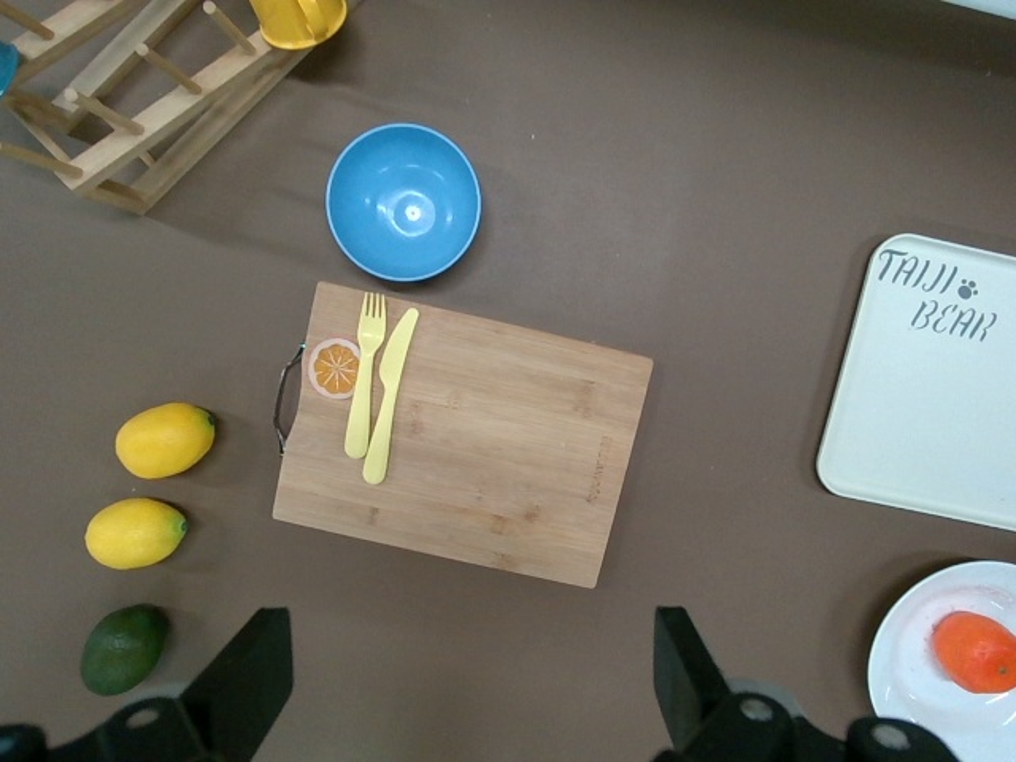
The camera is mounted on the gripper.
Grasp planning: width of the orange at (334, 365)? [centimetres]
I'd estimate 4.4 centimetres.
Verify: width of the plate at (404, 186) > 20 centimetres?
No
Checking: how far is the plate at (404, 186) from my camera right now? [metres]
0.567 metres from the camera.
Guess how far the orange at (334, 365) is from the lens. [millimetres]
Its depth is about 583 millimetres.
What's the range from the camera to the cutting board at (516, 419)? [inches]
23.4 inches from the camera.
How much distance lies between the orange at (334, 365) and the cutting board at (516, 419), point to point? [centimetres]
Straight line: 18.1 centimetres.
